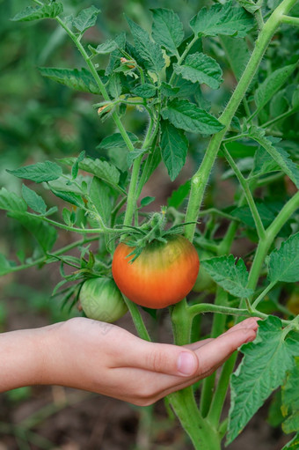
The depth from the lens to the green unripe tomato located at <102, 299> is 684 mm.
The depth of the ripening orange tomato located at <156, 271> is 642 mm.
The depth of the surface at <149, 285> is 642 mm.
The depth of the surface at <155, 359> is 675 mm.
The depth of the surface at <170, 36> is 633 mm.
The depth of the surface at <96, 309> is 694 mm.
